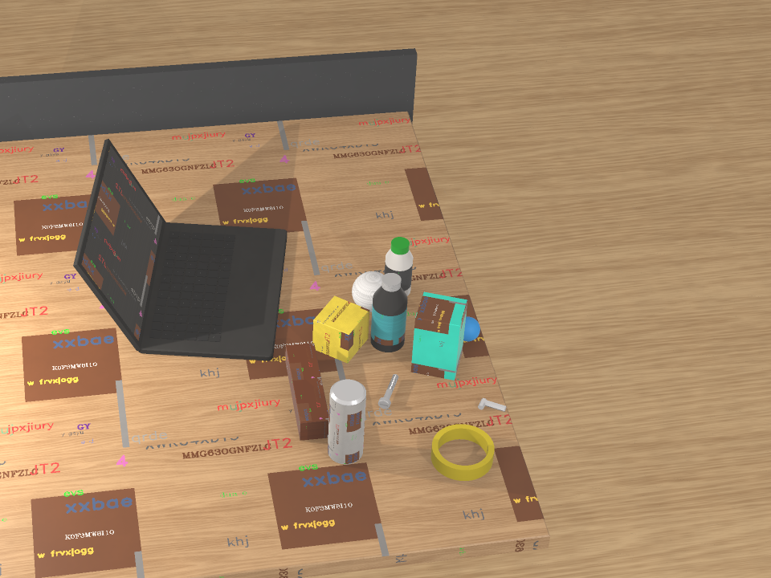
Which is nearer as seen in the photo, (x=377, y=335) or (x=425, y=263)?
(x=377, y=335)

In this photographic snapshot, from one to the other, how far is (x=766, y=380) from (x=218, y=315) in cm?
143.3

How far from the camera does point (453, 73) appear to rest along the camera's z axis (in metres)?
4.574

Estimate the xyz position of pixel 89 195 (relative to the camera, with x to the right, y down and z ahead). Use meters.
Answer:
(-0.516, -0.163, 3.086)

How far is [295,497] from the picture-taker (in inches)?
102.02

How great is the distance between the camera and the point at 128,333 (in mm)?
2769

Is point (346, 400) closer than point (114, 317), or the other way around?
point (346, 400)

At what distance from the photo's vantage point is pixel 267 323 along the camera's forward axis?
284.8cm

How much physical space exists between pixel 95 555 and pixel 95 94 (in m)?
0.987

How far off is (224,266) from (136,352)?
0.779 feet

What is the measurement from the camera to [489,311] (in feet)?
12.802

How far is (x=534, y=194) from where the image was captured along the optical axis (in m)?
4.216

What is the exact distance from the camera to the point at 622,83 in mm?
4578

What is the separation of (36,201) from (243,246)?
383 millimetres

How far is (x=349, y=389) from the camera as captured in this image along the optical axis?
257.3cm

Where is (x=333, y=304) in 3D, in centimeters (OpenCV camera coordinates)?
(-8.2, 2.5, 281.1)

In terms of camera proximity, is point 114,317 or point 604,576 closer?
point 114,317
